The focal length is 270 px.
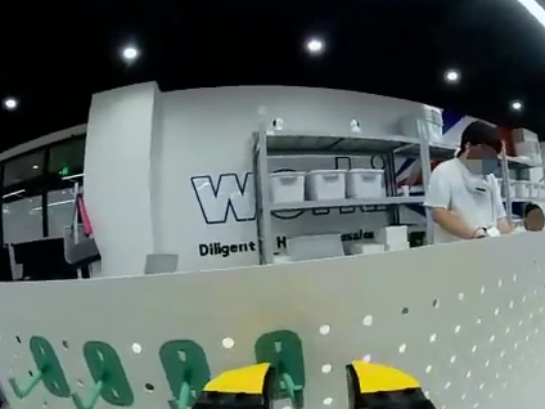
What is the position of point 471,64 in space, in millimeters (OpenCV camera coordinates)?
(2222, -1755, 2248)

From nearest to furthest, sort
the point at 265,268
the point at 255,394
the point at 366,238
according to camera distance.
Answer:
the point at 255,394 → the point at 265,268 → the point at 366,238

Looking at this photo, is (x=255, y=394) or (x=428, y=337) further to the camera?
(x=428, y=337)

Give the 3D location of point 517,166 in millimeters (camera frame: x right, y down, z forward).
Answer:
(3612, -729, 2823)

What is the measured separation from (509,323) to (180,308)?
263mm

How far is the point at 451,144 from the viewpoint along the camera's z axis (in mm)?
2392

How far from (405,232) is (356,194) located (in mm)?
690

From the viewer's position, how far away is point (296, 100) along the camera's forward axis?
2740 millimetres

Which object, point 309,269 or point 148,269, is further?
point 148,269

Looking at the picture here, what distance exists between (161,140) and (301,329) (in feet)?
8.91

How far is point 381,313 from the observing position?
13.6cm

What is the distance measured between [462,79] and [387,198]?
2.12m

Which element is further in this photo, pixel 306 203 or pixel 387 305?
pixel 306 203

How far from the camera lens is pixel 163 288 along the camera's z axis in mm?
122

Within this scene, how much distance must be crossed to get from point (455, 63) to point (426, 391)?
342.1cm

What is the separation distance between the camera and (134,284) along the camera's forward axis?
0.392 ft

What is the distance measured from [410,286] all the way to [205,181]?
2.50m

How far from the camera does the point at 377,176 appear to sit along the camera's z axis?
2171mm

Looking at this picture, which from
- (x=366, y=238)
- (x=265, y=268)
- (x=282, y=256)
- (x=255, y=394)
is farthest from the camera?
(x=366, y=238)

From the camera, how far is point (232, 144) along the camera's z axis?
2.59m

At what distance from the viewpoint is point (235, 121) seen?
2.62 metres

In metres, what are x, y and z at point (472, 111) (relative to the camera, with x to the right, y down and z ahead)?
(2.965, -1.556, 3.161)

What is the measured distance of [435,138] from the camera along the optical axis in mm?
2378
